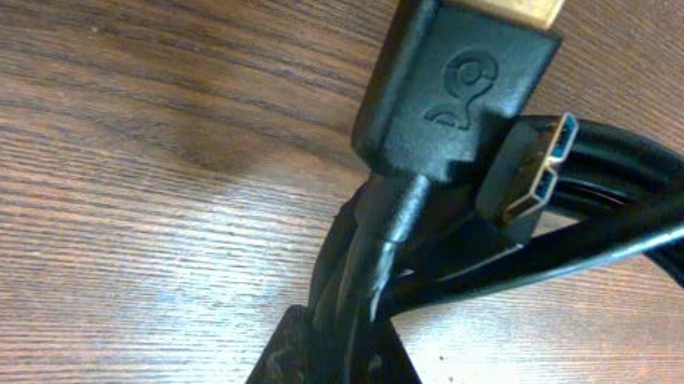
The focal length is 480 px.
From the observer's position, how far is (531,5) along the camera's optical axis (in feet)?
0.214

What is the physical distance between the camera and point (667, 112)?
20.0 centimetres

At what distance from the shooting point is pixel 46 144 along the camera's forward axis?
10.6 cm

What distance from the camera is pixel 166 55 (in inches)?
4.27

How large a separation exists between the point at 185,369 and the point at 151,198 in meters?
0.060

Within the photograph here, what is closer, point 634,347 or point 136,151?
point 136,151

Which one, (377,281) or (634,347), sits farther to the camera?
(634,347)

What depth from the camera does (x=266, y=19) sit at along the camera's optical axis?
11.5cm

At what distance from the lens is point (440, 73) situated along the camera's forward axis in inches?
2.67

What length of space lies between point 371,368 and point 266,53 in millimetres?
79

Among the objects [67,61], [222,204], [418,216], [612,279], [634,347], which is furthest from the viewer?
[634,347]

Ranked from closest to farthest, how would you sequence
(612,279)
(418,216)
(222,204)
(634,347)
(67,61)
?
(418,216), (67,61), (222,204), (612,279), (634,347)

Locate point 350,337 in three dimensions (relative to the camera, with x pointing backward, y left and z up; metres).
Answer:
(-0.080, -0.001, -0.024)

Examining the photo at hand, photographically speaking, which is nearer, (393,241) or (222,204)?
(393,241)

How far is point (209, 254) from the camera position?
0.136m

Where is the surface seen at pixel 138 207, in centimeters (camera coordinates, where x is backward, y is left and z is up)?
(-12.2, 5.1, -0.4)

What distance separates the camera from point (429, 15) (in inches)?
2.52

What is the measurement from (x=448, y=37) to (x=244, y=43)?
0.211 feet

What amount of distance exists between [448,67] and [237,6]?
0.064 meters

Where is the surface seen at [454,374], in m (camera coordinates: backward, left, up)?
(-0.214, -0.049, -0.080)

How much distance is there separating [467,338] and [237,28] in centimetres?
15.9

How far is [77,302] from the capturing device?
12.6 cm

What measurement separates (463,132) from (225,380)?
4.92 inches
